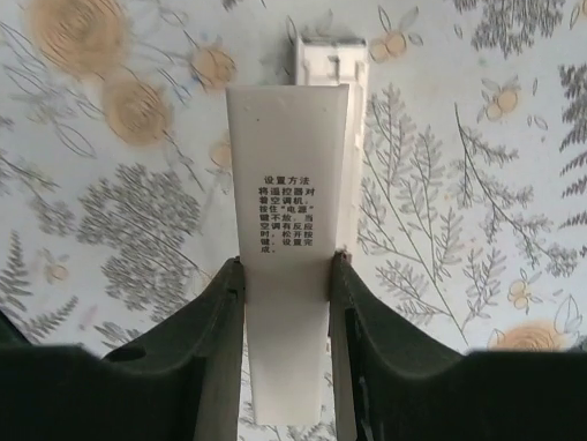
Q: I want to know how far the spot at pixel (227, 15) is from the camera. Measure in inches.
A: 7.3 inches
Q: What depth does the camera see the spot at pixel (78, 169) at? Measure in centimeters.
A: 20.6 centimeters
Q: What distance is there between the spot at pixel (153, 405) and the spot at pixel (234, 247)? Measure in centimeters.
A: 17.9 centimeters
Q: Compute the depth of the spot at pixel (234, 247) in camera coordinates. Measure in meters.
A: 0.227 meters
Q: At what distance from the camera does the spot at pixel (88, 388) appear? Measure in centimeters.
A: 3.8 centimeters
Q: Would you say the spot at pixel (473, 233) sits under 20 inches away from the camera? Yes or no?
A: Yes
